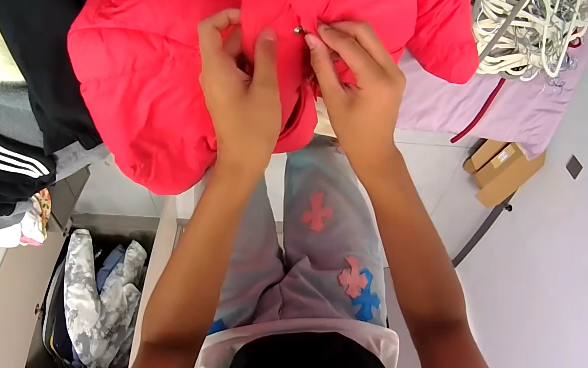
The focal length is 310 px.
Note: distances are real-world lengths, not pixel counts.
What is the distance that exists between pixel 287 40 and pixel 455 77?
42.0 cm

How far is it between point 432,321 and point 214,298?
0.25 metres

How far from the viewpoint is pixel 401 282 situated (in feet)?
1.07

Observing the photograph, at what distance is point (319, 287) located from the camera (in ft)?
1.56

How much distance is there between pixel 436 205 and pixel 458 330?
174.9 cm

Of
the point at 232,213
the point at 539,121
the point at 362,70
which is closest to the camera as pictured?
the point at 362,70

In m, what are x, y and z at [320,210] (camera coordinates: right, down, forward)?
(0.053, 0.051, 0.604)

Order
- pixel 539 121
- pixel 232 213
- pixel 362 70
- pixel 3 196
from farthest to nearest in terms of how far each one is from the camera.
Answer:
1. pixel 539 121
2. pixel 3 196
3. pixel 232 213
4. pixel 362 70

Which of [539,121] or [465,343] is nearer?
[465,343]

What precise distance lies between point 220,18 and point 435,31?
387 millimetres

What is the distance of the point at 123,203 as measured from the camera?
162.1 centimetres

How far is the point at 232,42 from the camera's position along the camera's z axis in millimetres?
242

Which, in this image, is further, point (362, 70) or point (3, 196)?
point (3, 196)

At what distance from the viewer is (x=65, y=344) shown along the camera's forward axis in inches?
43.54

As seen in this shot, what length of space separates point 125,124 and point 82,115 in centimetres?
9.1

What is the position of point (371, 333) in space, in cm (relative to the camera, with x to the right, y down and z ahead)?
(12.2, 22.4, 41.9)

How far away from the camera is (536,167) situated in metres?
1.41

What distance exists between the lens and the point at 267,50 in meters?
0.24

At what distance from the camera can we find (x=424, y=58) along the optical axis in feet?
1.69

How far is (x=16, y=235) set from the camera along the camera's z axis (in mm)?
795

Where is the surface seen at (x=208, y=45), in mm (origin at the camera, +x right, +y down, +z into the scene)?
(-65, -109, 218)

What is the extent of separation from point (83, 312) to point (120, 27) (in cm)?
149.4

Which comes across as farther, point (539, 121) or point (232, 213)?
point (539, 121)
